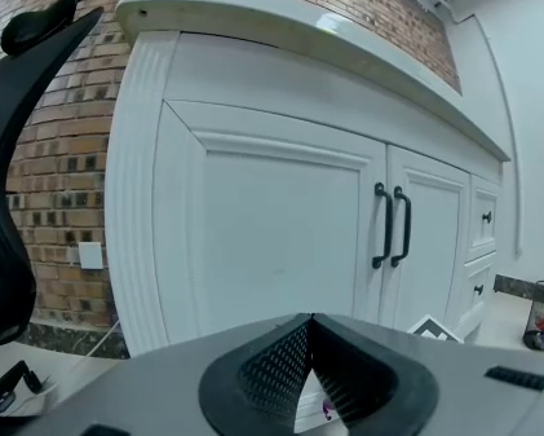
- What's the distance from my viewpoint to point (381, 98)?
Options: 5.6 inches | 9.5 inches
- 9.5 inches
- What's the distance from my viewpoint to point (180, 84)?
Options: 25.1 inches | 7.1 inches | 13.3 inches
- 7.1 inches
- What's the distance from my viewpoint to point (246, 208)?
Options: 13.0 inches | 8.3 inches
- 8.3 inches
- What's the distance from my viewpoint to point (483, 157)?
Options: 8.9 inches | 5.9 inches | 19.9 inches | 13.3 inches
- 13.3 inches
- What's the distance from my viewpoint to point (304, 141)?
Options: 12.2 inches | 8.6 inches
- 8.6 inches
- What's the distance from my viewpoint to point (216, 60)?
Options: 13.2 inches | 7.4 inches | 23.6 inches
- 7.4 inches
